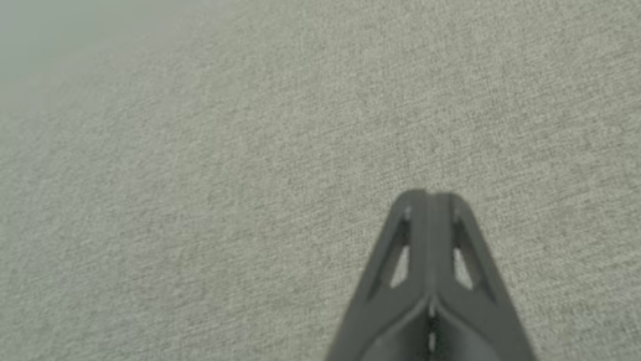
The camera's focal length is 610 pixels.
Question: What is the true 3D distance from the surface at x=435, y=89 to the surface at x=334, y=272 (cm)? No need to be exact. Spell it out.
Answer: eight centimetres

Question: depth from camera for the surface at x=166, y=341
(Unit: cm) No need to be exact. Spell it out.
Answer: twenty-one centimetres

Question: distance from camera to the surface at x=334, y=272 (cm)? No need to be exact. Spell it out.
Answer: nineteen centimetres

Question: What's the camera's distance to the surface at x=291, y=132 (cm)? No need to be exact. Spell it out.
Answer: twenty-five centimetres

